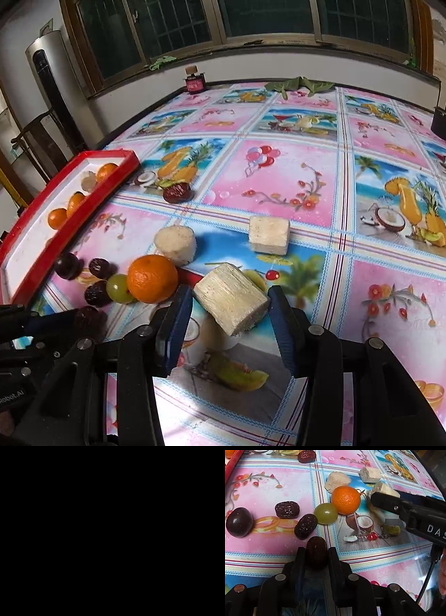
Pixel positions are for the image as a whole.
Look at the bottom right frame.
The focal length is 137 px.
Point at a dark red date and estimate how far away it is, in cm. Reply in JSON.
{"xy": [316, 553], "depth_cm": 11.4}
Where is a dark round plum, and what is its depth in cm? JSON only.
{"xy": [239, 521], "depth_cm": 11.1}
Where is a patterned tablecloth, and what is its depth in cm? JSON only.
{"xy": [283, 476], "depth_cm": 18.0}
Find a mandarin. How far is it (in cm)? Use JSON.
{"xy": [346, 499], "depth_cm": 14.6}
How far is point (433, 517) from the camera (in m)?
0.079
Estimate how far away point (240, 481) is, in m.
0.161
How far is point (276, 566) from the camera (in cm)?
11.9
